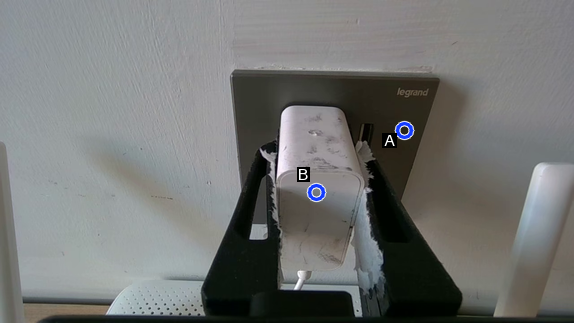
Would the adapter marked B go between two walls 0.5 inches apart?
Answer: No.
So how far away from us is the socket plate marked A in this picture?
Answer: 5.7 inches.
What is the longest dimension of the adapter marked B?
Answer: 2.8 inches.
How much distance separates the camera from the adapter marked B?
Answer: 3.9 inches.
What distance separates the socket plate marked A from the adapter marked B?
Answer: 2.8 inches.
